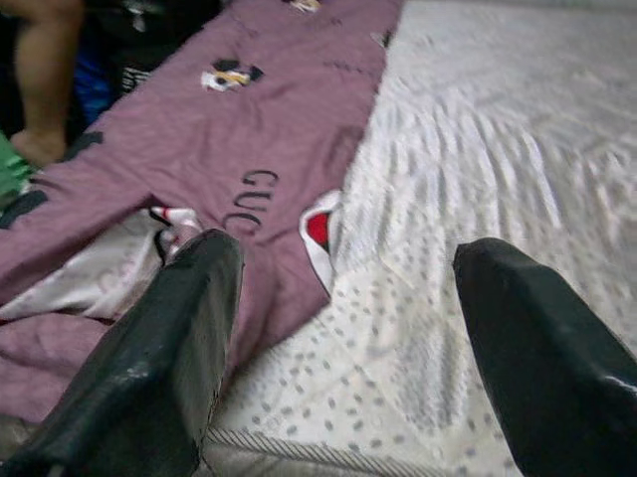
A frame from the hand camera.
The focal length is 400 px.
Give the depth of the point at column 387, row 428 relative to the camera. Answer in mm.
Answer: Roughly 310 mm.
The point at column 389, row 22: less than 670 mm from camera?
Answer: No.
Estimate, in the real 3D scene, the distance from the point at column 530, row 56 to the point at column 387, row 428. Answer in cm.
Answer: Roughly 91.4 cm.
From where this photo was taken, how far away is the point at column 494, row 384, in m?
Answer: Roughly 0.083 m.
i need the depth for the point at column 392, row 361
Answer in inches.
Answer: Roughly 13.8 in.
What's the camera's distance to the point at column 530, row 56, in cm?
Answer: Roughly 90.7 cm.
